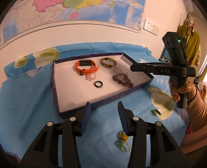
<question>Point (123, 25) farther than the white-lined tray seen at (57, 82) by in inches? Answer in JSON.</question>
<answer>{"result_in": 6.1}</answer>
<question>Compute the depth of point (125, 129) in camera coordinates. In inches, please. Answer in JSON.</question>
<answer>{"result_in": 2.8}</answer>
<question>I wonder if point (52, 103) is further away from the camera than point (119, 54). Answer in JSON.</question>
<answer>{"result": false}</answer>
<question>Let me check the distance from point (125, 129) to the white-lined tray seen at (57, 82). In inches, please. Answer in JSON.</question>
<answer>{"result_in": 7.8}</answer>
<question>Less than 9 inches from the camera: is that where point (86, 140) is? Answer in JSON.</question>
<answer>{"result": true}</answer>
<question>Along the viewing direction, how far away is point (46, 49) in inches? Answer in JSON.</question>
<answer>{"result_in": 9.7}</answer>
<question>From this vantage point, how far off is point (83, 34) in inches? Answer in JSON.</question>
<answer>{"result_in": 11.7}</answer>
